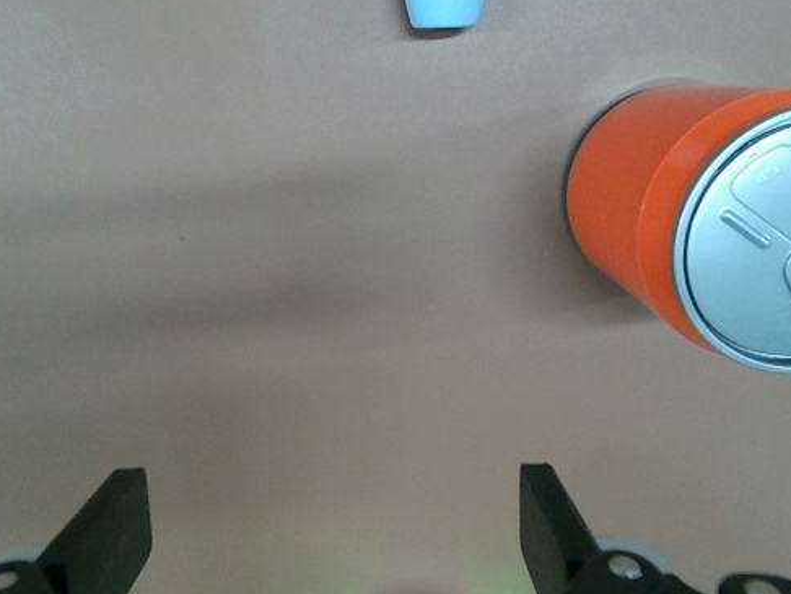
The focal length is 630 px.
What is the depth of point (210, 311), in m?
0.605
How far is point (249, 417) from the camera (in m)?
0.633
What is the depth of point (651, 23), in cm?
53.0
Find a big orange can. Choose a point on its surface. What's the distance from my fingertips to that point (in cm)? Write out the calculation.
Where the fingertips would meet: at (335, 474), depth ≈ 16.4 cm
Big orange can: at (733, 205), depth ≈ 36.2 cm
Ahead = object depth − fingertip depth = 36.2 − 16.4 = 19.8 cm
Right of the fingertips ≈ 21.7 cm
Down from the fingertips ≈ -8.2 cm
Total distance = √(ahead² + right² + down²) = √(19.8² + 21.7² + (-8.2)²) = 30.5 cm
